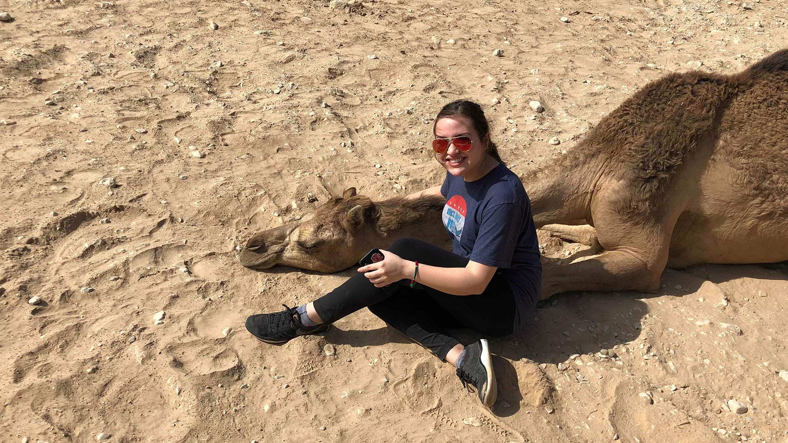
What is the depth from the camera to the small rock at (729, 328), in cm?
368.6
